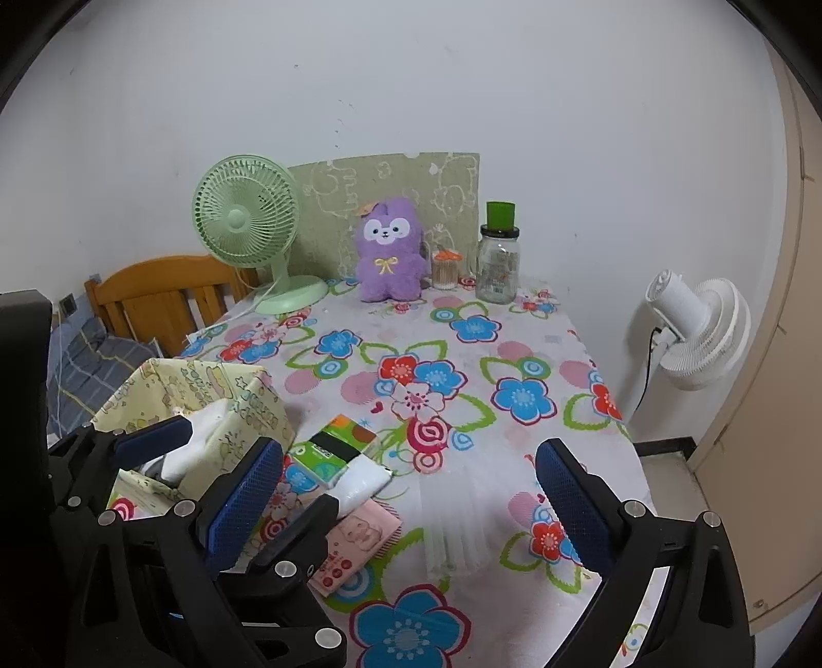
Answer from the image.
> To bring the purple plush seen at (392,265) to the green desk fan seen at (246,202), should the robot move it toward the left or the right side of the image?
left
> To reach where the purple plush seen at (392,265) sits, must the pink packet seen at (366,530) move closer to the camera or farther from the camera?
farther
> The green desk fan seen at (246,202) is staying where it is; to get the pink packet seen at (366,530) there, must it go farther from the camera or closer to it?
farther
> Relative to the photo, should the purple plush seen at (392,265) be pushed down or up so it arrives at the pink packet seen at (366,530)?
down
> For reaching the green desk fan seen at (246,202), does the pink packet seen at (366,530) go up or down in the picture?
up
